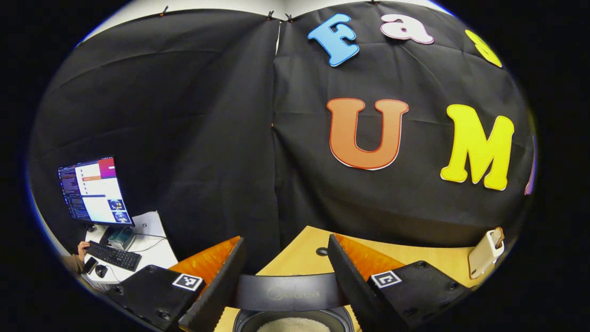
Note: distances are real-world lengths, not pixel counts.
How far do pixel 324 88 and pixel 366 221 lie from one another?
636 mm

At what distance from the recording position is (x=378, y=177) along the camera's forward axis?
1.798 ft

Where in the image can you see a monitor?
[93,190]

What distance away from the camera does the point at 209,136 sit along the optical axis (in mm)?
643

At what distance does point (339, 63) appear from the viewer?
0.552 m

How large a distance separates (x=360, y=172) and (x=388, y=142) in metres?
0.163

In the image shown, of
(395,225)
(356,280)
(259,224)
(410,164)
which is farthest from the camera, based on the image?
(259,224)

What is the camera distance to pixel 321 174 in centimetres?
67.4

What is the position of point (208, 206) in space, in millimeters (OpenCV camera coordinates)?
(-412, 221, 715)

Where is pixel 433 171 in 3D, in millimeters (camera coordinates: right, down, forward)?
(452, 20, 419)

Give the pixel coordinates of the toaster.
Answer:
[484, 254]

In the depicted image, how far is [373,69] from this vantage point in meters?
0.475

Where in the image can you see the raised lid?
(290, 294)

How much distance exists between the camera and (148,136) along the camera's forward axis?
47.8 cm

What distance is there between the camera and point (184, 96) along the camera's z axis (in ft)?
1.709

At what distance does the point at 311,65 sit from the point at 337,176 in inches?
21.98

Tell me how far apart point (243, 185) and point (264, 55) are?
0.748m

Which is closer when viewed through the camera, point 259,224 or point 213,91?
point 213,91

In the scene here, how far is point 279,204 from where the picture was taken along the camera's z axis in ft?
2.931
